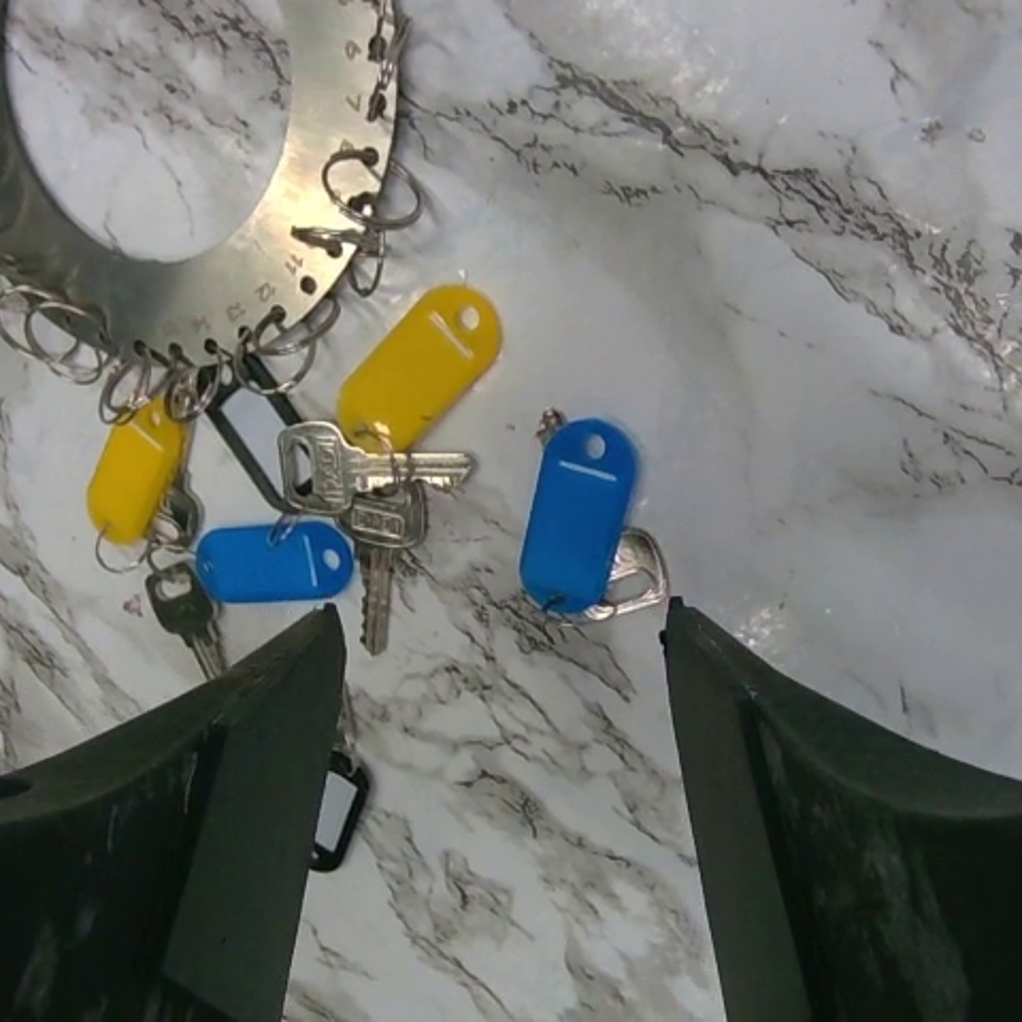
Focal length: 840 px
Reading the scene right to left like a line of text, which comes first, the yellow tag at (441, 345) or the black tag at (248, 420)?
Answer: the yellow tag
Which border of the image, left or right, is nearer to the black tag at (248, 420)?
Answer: left
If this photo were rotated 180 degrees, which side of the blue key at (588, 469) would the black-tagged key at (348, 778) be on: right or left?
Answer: right
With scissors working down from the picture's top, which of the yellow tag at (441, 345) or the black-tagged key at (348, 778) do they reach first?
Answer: the yellow tag
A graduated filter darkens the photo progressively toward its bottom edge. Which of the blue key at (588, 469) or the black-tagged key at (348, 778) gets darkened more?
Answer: the black-tagged key
